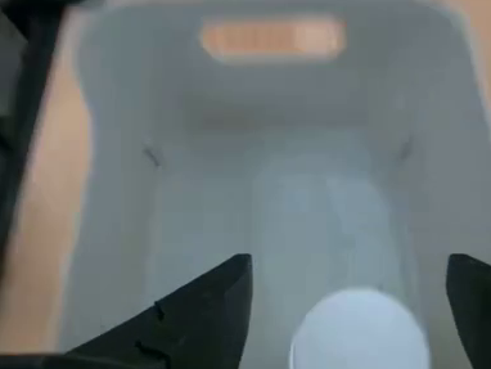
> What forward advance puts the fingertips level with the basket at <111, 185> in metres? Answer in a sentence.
The axial distance from the jaws to the basket at <111, 185> is 0.062 m.
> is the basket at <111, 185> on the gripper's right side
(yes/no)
No
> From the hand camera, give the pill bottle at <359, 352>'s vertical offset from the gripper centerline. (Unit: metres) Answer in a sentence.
In gripper coordinates, the vertical delta from the gripper's pointing axis to the pill bottle at <359, 352> is 0.018 m down.
